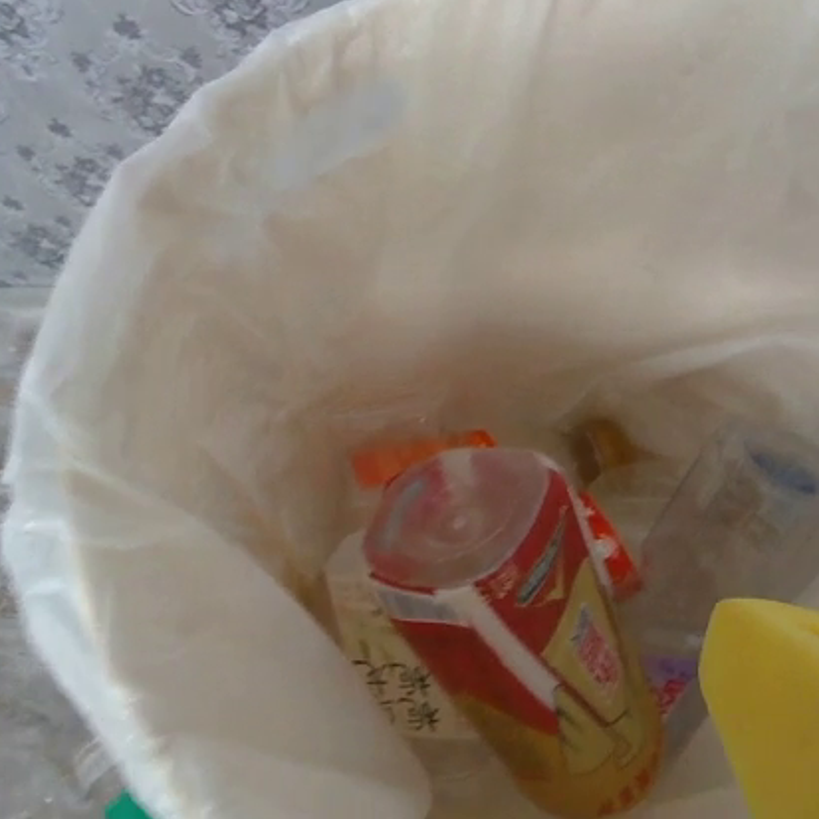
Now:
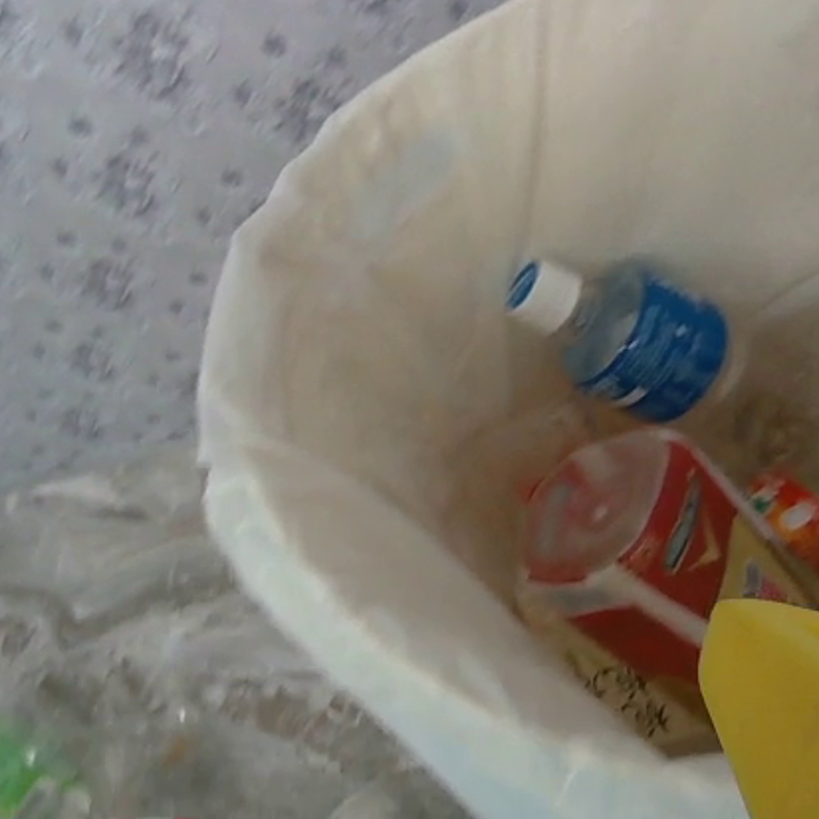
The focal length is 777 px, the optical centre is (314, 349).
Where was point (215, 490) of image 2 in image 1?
[16, 526]
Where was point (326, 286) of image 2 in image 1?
[214, 239]
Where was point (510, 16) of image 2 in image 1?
out of view
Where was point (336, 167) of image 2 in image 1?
[264, 97]
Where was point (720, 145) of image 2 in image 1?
[679, 186]
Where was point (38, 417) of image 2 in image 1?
out of view
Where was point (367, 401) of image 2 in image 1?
[228, 369]
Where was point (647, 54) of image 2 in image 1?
[648, 65]
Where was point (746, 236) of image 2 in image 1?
[664, 281]
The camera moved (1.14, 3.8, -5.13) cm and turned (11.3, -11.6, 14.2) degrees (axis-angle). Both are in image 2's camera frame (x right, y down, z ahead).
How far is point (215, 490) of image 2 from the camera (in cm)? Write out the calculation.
In image 1: (16, 526)
Lens distortion: small
With the camera's turn undone = (16, 526) rotated by (-11.3, 11.6, -14.2) degrees = (241, 734)
Parallax in y = 734 − 490 = 244 px
Pixels from centre = 734 − 349 = 385 px
Depth = (focal length × move down − pixels from centre × move ahead) / parallax = (777 × 3.8 − 385 × (-5.13)) / 244 = (2952.6 − (-1975.05)) / 244 = 4927.65 / 244 = 20.2 cm
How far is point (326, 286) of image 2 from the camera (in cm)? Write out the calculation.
In image 1: (214, 239)
Lens distortion: small
With the camera's turn undone = (214, 239) rotated by (-11.3, 11.6, -14.2) degrees = (366, 400)
Parallax in y = 400 − 286 = 114 px
Pixels from centre = 400 − 349 = 51 px
Depth = (focal length × move down − pixels from centre × move ahead) / parallax = (777 × 3.8 − 51 × (-5.13)) / 114 = (2952.6 − (-261.63)) / 114 = 3214.23 / 114 = 28.2 cm
